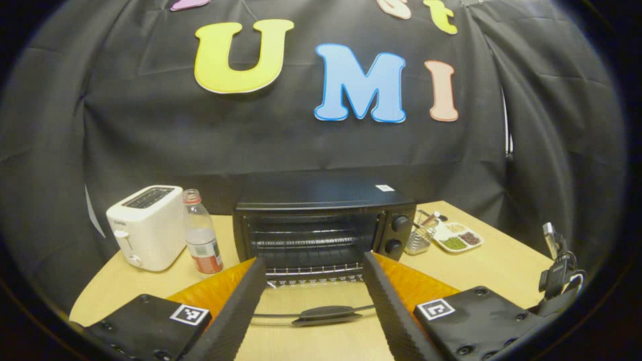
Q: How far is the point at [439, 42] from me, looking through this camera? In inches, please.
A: ~28.4 inches
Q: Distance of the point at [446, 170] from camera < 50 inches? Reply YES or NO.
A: YES
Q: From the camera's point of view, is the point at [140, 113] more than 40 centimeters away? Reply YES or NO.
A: YES
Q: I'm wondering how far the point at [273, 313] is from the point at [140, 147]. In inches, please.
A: ~27.9 inches
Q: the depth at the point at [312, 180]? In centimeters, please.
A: ~52.0 centimeters
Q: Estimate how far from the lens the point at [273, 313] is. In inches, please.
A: ~12.3 inches
